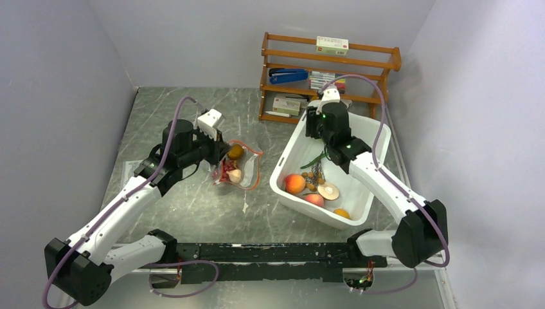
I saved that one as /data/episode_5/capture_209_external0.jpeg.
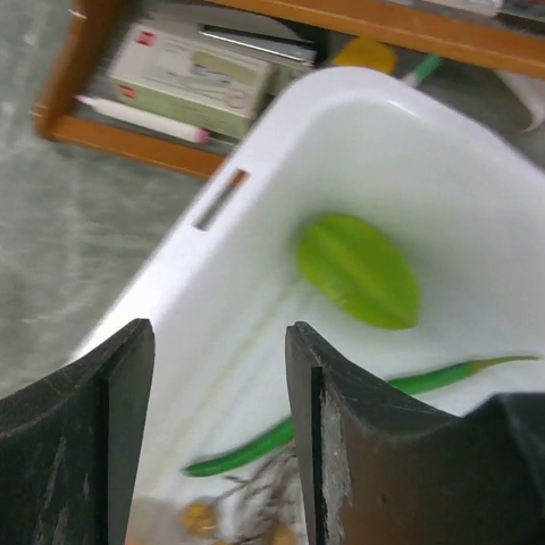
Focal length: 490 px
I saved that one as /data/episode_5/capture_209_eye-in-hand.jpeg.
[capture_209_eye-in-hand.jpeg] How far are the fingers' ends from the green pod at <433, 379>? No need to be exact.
0.25 m
